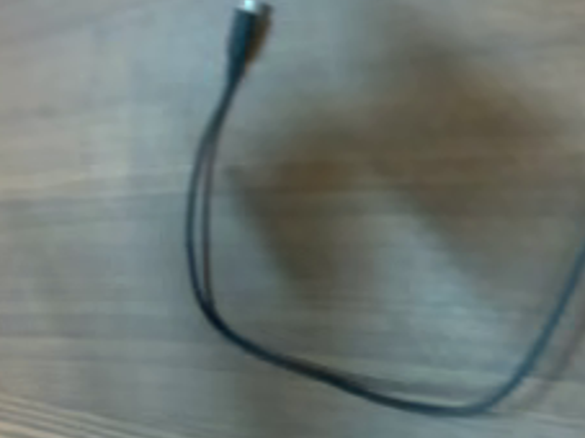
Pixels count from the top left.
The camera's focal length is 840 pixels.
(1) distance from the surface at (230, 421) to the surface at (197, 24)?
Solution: 20.7 cm
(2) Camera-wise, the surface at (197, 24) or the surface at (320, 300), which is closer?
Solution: the surface at (320, 300)
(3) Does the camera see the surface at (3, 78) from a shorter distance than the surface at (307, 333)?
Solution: no
